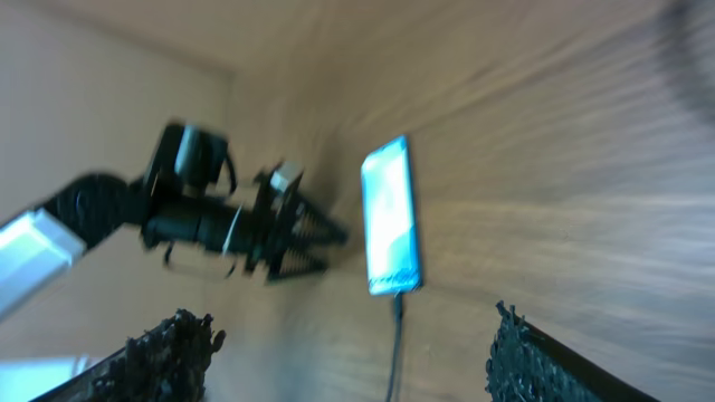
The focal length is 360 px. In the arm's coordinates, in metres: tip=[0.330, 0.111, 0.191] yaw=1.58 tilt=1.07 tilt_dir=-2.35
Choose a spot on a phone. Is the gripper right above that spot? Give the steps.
Phone: pixel (388, 206)
Going straight down, the gripper lands at: (622, 308)
Gap right in the picture: about -0.200 m
Gap up in the picture: about 0.098 m
Picture right, in the arm's axes = (cos(yaw), sin(yaw)) = (cos(1.58), sin(1.58)) = (-0.009, 1.000)
Picture up, in the arm's axes = (-sin(yaw), cos(yaw)) = (-1.000, -0.009)
Move = gap right * picture right + gap up * picture up = -0.200 * (-0.009, 1.000) + 0.098 * (-1.000, -0.009) = (-0.096, -0.201) m
Goal = tip + move = (0.330, 0.111) + (-0.096, -0.201) = (0.234, -0.090) m
Length of the move = sqrt((-0.096)^2 + (-0.201)^2) = 0.223 m
Lined up (within 0.02 m)? 0.223 >= 0.02, so no
